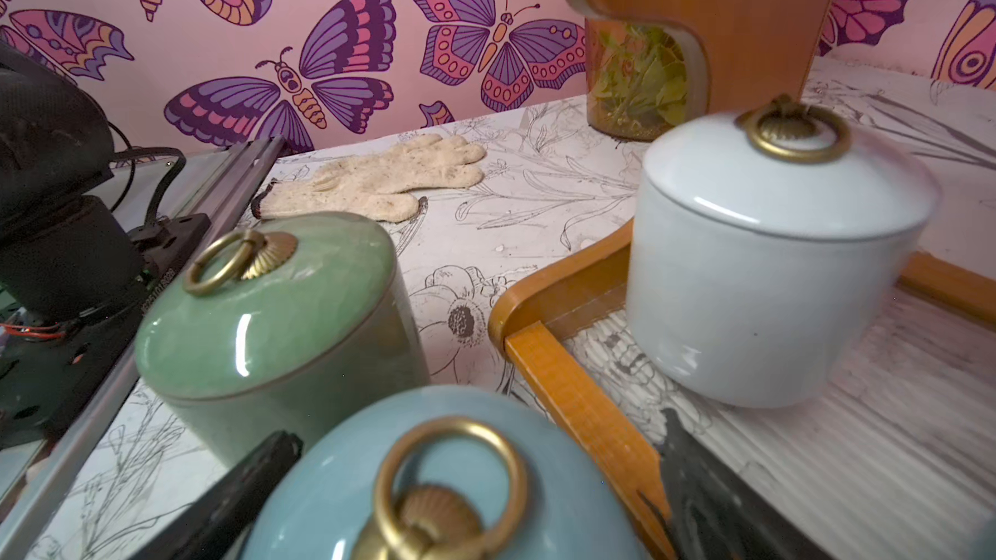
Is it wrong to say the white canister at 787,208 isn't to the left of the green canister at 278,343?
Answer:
No
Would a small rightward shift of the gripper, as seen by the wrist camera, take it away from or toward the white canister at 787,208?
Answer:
Toward
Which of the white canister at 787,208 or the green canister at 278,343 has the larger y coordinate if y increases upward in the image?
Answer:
The white canister
